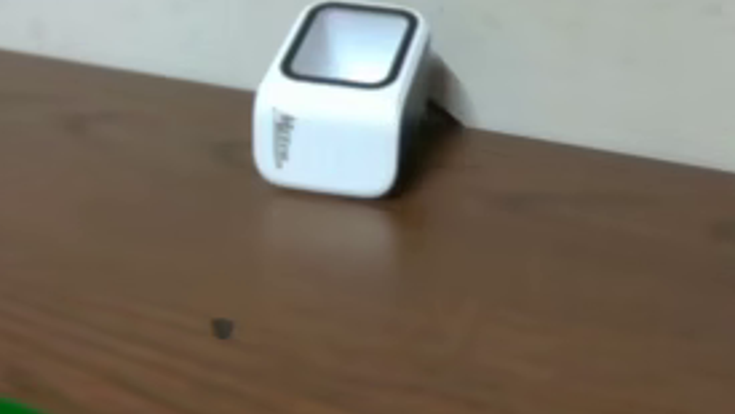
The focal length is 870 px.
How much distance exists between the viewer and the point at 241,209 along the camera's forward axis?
52.2 centimetres

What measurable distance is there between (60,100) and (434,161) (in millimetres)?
278

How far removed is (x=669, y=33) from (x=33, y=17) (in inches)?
19.23

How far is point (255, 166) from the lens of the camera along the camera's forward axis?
57.4 centimetres

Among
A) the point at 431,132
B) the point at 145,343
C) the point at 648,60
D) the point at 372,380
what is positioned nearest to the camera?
the point at 372,380

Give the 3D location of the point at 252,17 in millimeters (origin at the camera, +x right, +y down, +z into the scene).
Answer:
(-78, -135, 662)

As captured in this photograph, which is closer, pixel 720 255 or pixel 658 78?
pixel 720 255

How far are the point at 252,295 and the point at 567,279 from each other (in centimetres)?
16.0

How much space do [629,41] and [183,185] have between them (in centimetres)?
29.4

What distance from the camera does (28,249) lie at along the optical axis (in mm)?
487

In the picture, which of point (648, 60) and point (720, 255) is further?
point (648, 60)

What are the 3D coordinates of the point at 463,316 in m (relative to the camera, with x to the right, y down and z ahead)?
(0.048, 0.054, 0.422)

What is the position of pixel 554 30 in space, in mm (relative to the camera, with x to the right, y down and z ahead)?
(125, -117, 572)

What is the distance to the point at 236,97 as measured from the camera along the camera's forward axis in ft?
2.220

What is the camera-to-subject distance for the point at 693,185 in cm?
54.4

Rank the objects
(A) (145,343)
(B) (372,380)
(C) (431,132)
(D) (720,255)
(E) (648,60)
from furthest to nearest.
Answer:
(C) (431,132)
(E) (648,60)
(D) (720,255)
(A) (145,343)
(B) (372,380)

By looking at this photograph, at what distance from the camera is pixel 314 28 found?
56.4cm

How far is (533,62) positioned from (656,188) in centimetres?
12.2

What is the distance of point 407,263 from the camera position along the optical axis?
46.7 centimetres

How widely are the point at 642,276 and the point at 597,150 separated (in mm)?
165

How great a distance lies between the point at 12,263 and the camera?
1.561ft

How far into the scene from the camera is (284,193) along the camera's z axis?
0.539 meters

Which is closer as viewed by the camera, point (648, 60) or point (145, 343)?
point (145, 343)
